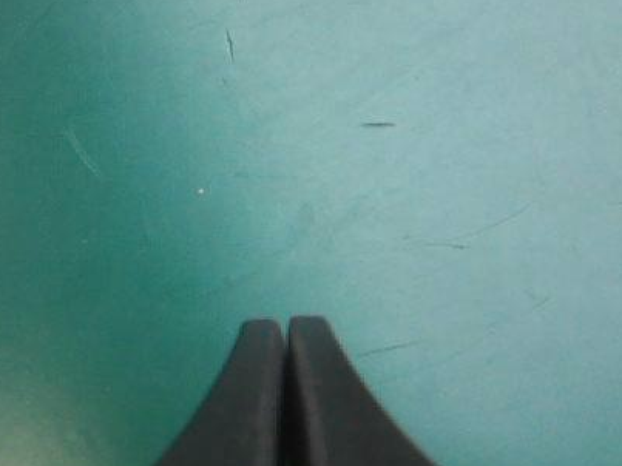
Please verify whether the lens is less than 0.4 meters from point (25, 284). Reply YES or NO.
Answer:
YES
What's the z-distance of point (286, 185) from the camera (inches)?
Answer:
7.5 inches
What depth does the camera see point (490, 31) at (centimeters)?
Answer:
20.2 centimeters
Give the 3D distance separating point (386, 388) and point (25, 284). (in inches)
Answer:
3.5 inches
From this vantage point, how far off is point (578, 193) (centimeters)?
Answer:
19.5 centimeters
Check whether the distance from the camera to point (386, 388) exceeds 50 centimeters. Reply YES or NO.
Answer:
NO
